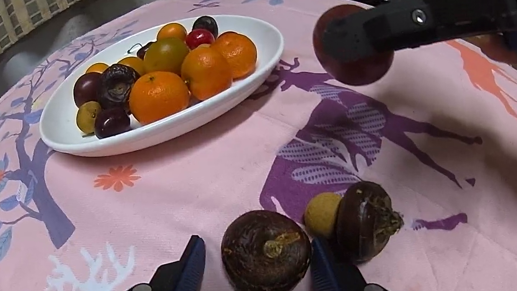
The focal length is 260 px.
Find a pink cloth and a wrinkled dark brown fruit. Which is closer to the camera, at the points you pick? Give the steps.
Pink cloth: pixel (461, 207), depth ≈ 12.7 cm
Wrinkled dark brown fruit: pixel (265, 251), depth ≈ 10.7 cm
Comparison: 10.7 < 12.7
Closer: wrinkled dark brown fruit
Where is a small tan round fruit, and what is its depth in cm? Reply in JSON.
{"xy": [321, 209], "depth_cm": 12.0}
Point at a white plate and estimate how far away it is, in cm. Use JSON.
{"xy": [59, 130], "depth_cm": 18.1}
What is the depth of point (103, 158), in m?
0.172
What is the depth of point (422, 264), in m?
0.111
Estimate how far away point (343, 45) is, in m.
0.086
